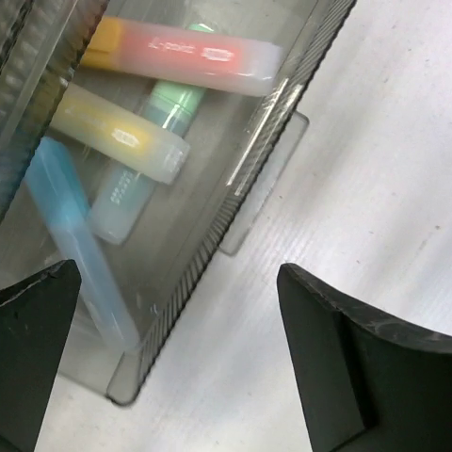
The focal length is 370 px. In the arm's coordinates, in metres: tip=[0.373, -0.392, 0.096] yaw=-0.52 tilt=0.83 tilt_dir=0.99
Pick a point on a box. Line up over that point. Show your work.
Box: pixel (272, 104)
Where the gripper would land: (174, 251)
Offset right in the image ≈ 0.056 m
Offset up in the image ≈ 0.085 m
Image right, in the arm's axes = (cos(yaw), sin(yaw)) = (cos(-0.52), sin(-0.52)) = (0.868, -0.497)
Image up, in the arm's axes = (-sin(yaw), cos(yaw)) = (0.497, 0.868)
Move = offset right × image right + offset up × image up = 0.056 × (0.868, -0.497) + 0.085 × (0.497, 0.868) = (0.091, 0.046) m
Target = tip + move = (0.373, -0.392) + (0.091, 0.046) = (0.464, -0.346) m
Distance to move = √(0.091² + 0.046²) = 0.102 m
Lined up already (within 0.02 m)? 0.102 ≥ 0.02, so no
